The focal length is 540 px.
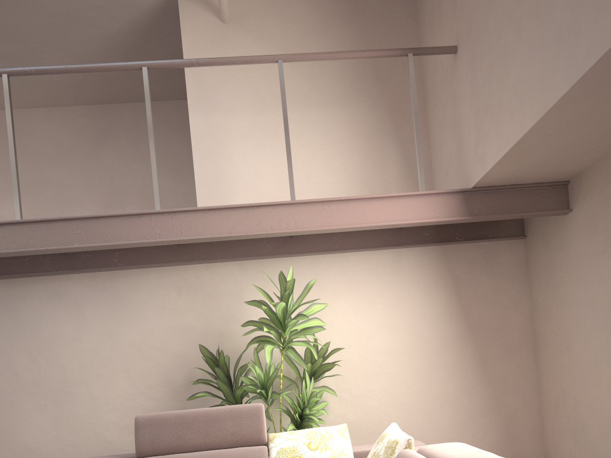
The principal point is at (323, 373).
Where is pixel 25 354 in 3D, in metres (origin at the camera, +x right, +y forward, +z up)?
(-2.26, 4.10, 0.14)

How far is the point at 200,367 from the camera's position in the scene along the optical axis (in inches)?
165

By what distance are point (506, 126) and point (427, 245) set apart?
1340 millimetres

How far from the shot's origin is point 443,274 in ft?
14.2

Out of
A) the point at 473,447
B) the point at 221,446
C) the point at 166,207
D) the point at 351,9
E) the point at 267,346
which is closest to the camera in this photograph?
the point at 473,447

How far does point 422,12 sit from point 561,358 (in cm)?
293

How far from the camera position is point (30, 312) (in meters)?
4.10

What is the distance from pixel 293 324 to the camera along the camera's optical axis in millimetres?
3702

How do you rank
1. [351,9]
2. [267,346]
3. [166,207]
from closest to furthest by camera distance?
1. [267,346]
2. [351,9]
3. [166,207]

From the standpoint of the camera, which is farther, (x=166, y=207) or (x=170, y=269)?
(x=166, y=207)

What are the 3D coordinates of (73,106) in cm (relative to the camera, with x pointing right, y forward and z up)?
(-274, 591, 292)

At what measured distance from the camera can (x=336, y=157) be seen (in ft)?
14.4

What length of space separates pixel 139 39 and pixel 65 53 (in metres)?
0.73

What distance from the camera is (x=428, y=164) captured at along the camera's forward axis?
14.5ft

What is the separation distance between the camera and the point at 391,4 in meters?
4.42

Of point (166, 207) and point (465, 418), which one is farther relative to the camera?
point (166, 207)

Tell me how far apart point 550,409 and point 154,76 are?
497 cm

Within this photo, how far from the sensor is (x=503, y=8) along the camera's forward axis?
9.55ft

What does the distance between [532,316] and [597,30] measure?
2.49 meters

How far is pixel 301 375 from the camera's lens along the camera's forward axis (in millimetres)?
4250

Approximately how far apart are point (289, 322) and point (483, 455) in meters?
1.75

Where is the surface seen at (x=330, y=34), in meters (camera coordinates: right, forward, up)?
(0.05, 4.38, 2.75)

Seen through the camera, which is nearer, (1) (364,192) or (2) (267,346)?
(2) (267,346)
